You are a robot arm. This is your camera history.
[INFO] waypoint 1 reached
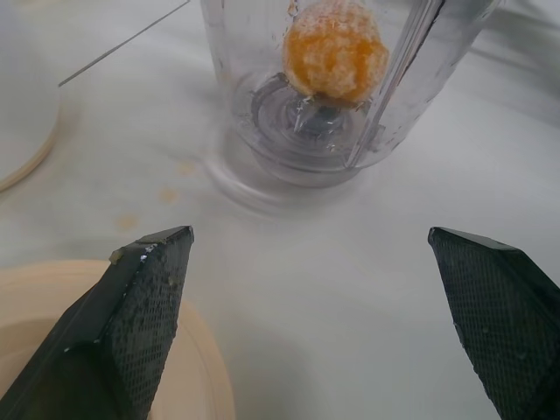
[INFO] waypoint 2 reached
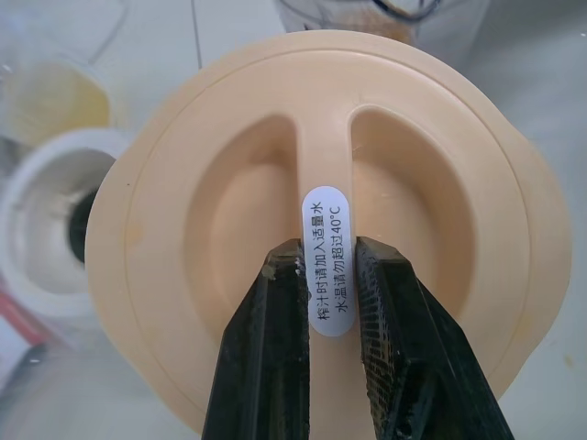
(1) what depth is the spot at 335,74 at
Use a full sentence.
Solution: The spot at 335,74 appears at a camera distance of 113 millimeters.
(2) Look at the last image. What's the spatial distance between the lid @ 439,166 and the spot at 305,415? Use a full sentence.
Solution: The segment joining the lid @ 439,166 and the spot at 305,415 has a length of 81 millimeters.
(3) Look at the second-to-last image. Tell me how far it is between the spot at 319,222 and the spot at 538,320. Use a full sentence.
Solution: The spot at 319,222 and the spot at 538,320 are 136 millimeters apart.
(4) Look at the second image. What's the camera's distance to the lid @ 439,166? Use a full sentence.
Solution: The range from the camera to the lid @ 439,166 is 109 millimeters.
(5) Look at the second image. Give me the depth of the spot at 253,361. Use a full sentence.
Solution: From the lens, the spot at 253,361 is about 60 millimeters away.
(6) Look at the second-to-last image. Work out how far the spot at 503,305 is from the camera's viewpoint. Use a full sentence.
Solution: The spot at 503,305 sits 70 millimeters from the camera.
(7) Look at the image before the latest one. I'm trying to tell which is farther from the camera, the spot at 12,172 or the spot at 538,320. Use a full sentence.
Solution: Comparing the spot at 538,320 and the spot at 12,172, the more distant object is the spot at 12,172.
